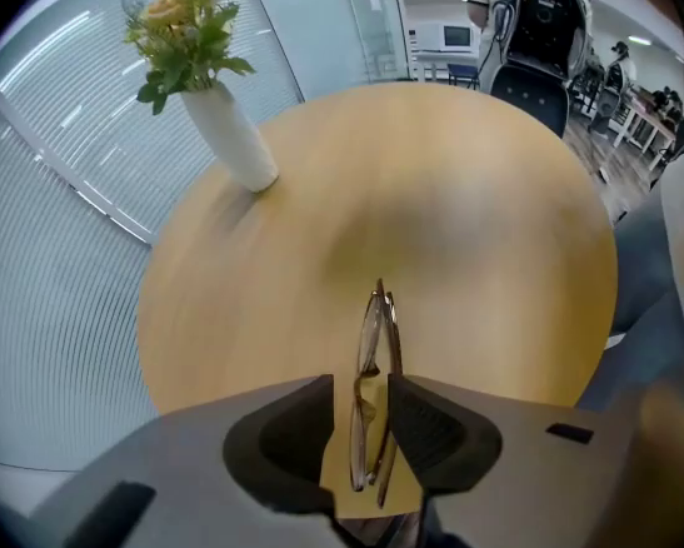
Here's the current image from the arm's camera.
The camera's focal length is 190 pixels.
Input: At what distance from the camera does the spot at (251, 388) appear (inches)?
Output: 6.0 in
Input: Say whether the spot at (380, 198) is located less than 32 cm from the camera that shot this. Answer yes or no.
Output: yes
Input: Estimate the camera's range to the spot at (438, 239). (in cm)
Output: 15.6 cm
